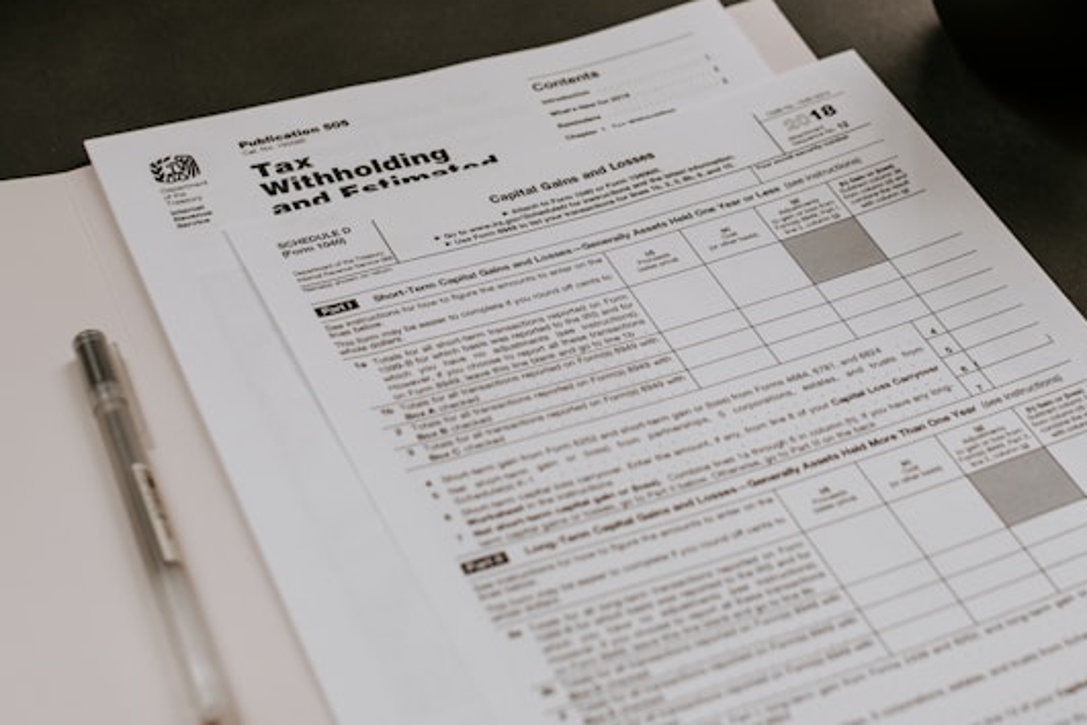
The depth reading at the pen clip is 27 inches.
